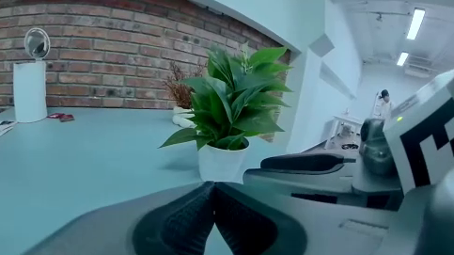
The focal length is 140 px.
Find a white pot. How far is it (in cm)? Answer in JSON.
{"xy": [219, 166], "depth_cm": 25.0}
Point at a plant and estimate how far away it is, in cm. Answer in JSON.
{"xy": [179, 90], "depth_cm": 53.0}
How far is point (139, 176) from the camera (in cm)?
25.0
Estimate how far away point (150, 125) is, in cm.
52.1
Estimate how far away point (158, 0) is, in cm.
60.7
